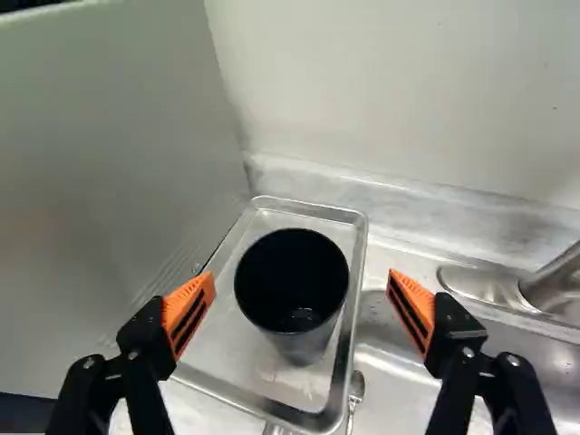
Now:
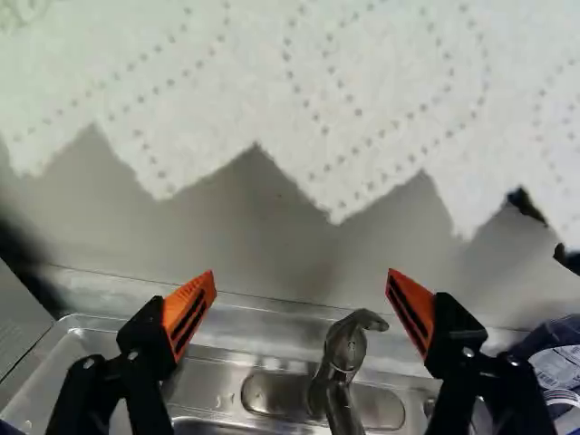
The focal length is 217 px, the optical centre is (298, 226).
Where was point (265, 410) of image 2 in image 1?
[470, 296]
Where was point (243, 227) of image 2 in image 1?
[503, 80]
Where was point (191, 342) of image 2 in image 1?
[370, 230]
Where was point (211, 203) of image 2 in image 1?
[479, 42]
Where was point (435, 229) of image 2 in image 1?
out of view
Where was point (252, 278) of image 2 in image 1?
[467, 161]
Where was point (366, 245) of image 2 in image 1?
out of view
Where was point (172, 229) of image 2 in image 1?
[402, 90]
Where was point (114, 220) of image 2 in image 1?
[336, 83]
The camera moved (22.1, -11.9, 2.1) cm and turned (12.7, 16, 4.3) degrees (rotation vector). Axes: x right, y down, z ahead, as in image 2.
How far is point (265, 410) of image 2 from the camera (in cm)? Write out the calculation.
Match in image 1: (470, 296)
Lens distortion: small
Corrected for the turn = (470, 296) rotated by (-12.7, -16, -4.3) degrees = (403, 327)
Parallax in x = 403 - 265 = 138 px
Pixels from centre = 403 - 298 = 105 px
Depth = (focal length · move right - pixels from centre · move ahead) / parallax = (217 · 22.1 - 105 · 2.1) / 138 = (4795.7 - 220.5) / 138 = 4575.2 / 138 = 33.2 cm
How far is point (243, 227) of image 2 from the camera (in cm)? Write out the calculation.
Match in image 1: (503, 80)
Lens distortion: too large to triangulate
Estimated depth ≈ 30.2 cm
